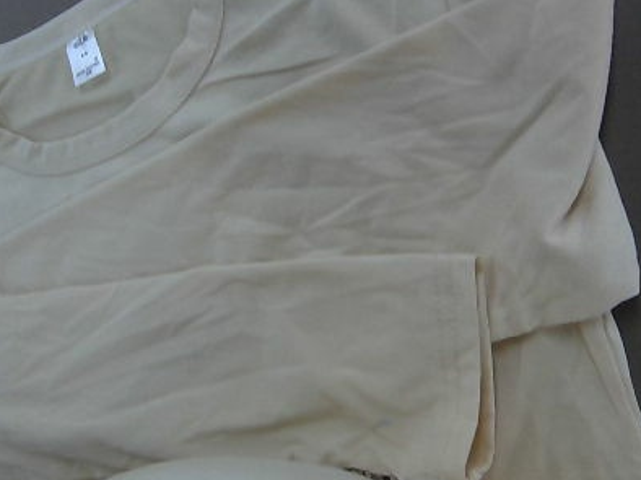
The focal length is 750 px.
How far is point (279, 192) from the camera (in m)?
0.354
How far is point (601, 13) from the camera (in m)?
0.297
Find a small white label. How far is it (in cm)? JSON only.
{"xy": [83, 48], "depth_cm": 39.4}
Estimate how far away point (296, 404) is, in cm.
35.5
